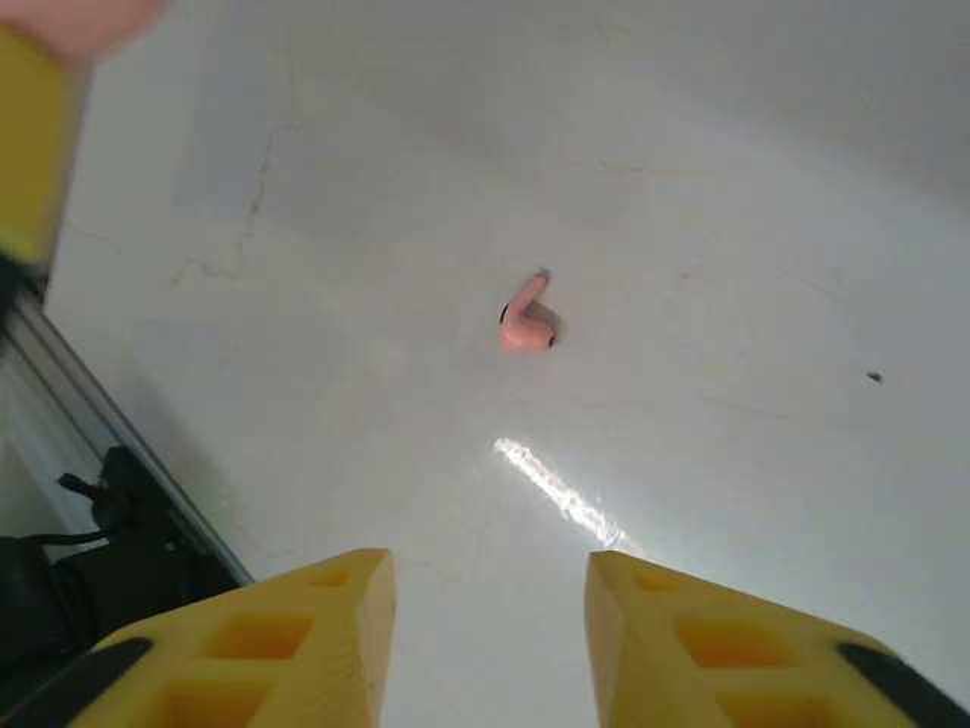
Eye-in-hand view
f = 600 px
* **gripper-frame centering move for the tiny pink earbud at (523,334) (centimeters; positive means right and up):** (1.4, -2.2)
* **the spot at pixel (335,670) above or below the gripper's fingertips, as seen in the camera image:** below
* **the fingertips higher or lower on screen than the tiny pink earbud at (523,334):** lower
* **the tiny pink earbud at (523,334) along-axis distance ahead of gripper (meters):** 0.146
